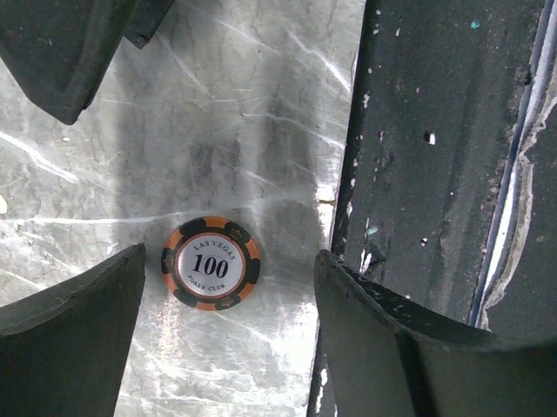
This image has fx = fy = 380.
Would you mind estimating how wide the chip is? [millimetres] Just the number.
40
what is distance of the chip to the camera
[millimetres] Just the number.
152
